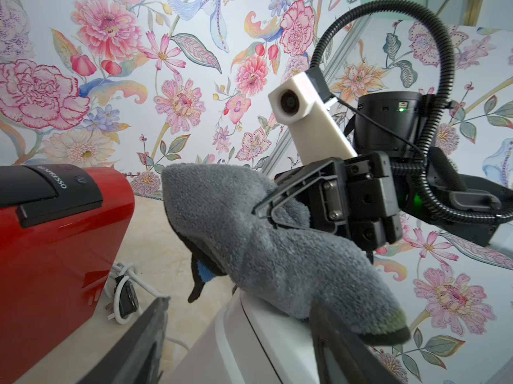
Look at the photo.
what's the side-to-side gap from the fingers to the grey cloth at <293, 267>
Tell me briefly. For the grey cloth at <293, 267>: 0.029 m right.
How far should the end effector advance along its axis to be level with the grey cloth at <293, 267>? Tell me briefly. About 0.024 m.
